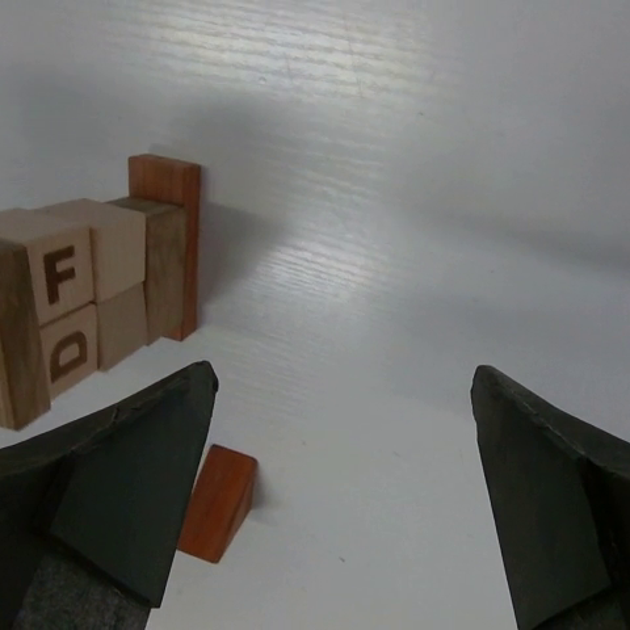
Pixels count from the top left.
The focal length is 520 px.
**Would a 6cm advance of the TCP along its approach vector fall short of the reddish-brown block at (222, 498)? Yes or no?**
no

**Is the tan wooden block at (55, 242) within 4cm of the gripper's line of approach? Yes or no?**
no

**What's the remaining forward stroke to the tan wooden block at (55, 242)? Reply in plain English.**
The tan wooden block at (55, 242): 4.3cm.

**The gripper needs to line up with the reddish-brown block at (222, 498); what side-to-side move does that take? Reply in plain English.**
It comes to 7.3cm left.

